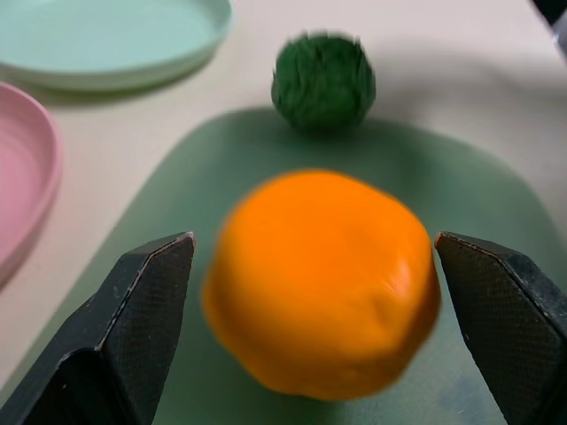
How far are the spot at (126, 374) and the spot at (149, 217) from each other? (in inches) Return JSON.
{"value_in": 4.6}
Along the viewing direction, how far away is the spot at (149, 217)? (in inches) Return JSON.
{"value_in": 6.7}
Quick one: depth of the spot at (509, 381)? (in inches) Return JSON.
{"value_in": 2.8}
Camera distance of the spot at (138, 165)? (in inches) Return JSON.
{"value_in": 7.6}
